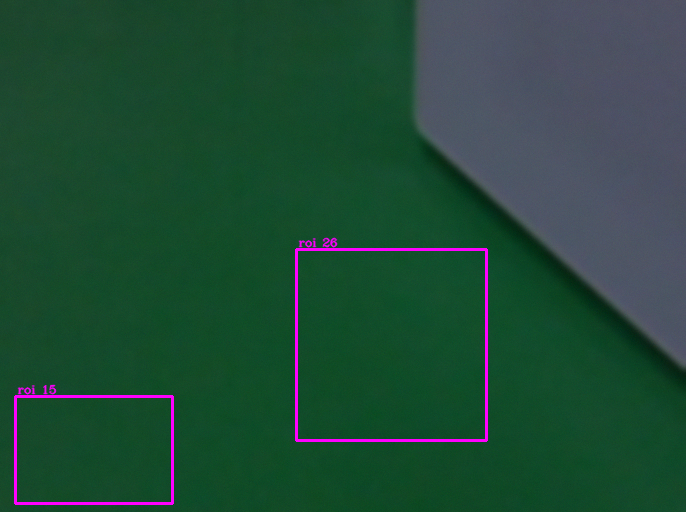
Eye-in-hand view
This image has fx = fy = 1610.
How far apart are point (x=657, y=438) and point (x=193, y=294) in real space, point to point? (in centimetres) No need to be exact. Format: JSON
{"estimate_cm": 11}
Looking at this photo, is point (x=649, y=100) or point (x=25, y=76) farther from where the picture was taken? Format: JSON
{"estimate": "point (x=25, y=76)"}
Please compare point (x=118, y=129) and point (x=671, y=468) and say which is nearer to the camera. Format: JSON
{"estimate": "point (x=671, y=468)"}
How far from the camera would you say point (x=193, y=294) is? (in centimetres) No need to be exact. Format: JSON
{"estimate_cm": 38}
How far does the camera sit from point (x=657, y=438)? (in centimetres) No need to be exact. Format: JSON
{"estimate_cm": 34}
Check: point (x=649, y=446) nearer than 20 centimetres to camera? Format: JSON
{"estimate": false}
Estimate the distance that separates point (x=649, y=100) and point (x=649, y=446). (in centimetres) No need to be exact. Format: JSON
{"estimate_cm": 7}
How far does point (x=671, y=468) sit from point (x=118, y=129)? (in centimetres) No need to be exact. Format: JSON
{"estimate_cm": 18}
